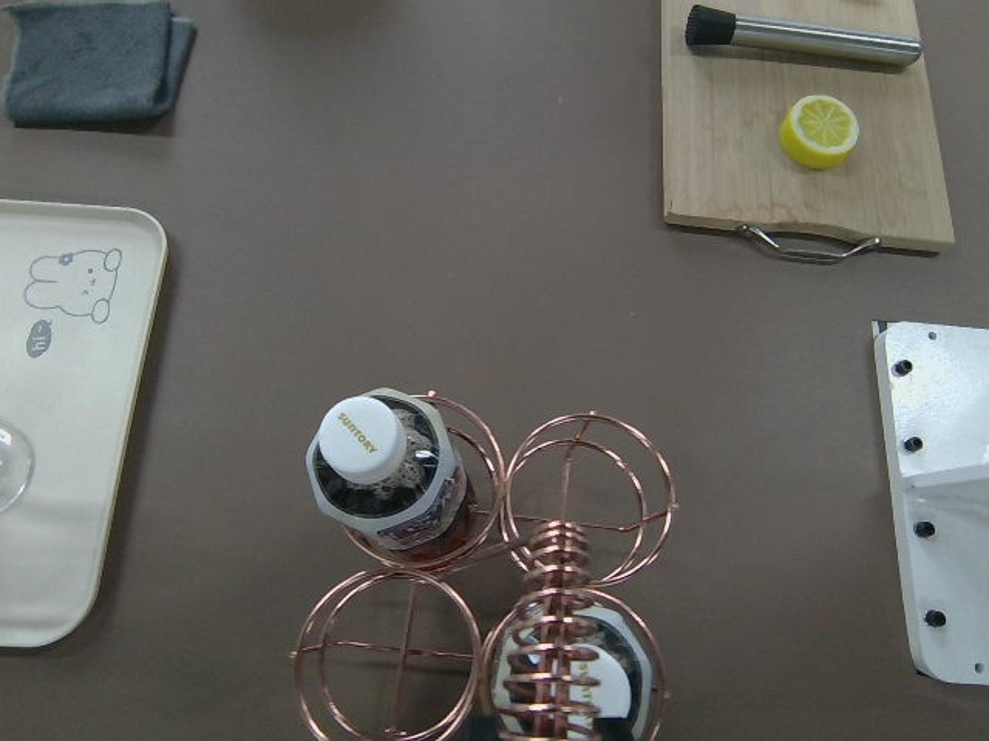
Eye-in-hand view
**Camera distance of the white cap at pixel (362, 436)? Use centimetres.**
31.4 centimetres

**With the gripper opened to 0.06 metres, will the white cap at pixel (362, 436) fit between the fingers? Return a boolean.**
True

